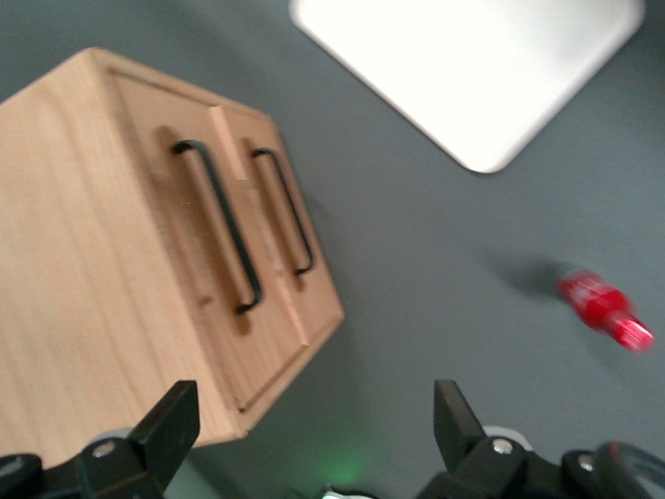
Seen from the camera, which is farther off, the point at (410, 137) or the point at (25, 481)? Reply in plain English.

It would be the point at (410, 137).

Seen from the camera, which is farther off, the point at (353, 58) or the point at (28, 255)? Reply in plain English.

It would be the point at (353, 58).

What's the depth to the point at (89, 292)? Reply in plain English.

About 13.5in from the camera.

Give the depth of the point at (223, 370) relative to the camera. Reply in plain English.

Estimated at 13.1in.

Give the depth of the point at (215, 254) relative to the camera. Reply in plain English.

Maybe 14.7in.

